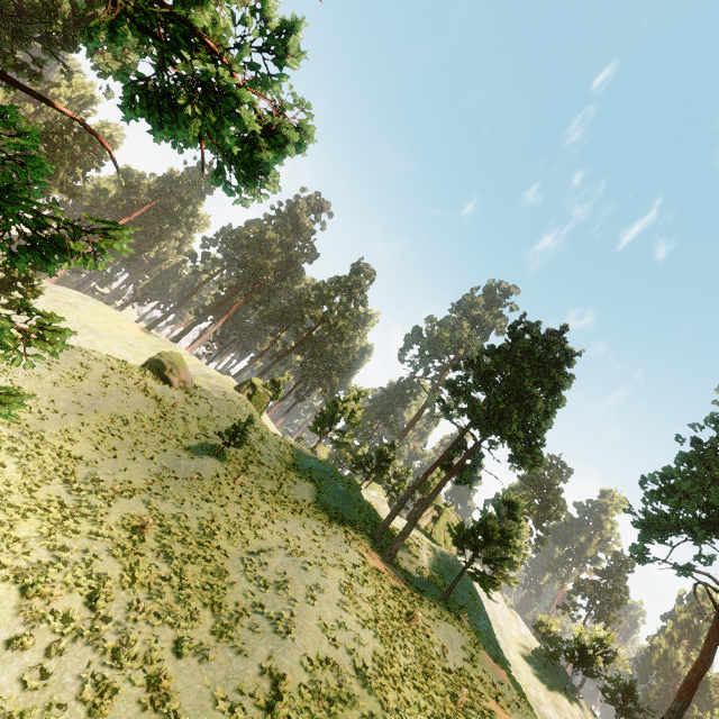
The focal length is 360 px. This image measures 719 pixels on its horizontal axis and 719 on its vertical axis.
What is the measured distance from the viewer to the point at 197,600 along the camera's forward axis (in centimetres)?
1305

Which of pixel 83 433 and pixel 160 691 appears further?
pixel 83 433

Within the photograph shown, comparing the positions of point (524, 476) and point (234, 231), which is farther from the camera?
point (234, 231)

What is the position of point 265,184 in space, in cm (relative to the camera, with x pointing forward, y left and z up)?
(709, 185, 345)

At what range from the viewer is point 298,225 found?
6869cm

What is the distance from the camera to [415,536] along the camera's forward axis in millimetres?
34469

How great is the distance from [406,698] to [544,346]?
88.7 feet

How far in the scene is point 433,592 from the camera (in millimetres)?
24797

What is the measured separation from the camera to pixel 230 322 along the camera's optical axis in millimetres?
76062

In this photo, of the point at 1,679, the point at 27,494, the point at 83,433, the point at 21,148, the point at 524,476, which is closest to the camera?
the point at 21,148

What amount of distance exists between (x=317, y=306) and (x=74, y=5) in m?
41.0

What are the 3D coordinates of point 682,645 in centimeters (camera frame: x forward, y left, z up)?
(7050, -6334, -5607)

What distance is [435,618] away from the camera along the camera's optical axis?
2075 cm

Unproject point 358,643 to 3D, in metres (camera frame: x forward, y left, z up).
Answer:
(14.49, 0.02, -11.44)

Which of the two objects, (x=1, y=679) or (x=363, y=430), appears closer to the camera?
(x=1, y=679)

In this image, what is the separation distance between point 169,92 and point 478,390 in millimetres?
29706

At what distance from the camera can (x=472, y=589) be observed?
1321 inches

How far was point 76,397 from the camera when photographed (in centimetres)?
2259

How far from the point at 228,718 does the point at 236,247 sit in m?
67.8

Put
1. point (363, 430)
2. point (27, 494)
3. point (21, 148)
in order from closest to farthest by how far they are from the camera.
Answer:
point (21, 148)
point (27, 494)
point (363, 430)

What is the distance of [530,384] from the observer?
27953mm

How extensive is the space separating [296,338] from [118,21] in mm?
64026

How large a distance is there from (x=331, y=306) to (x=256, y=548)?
4483cm
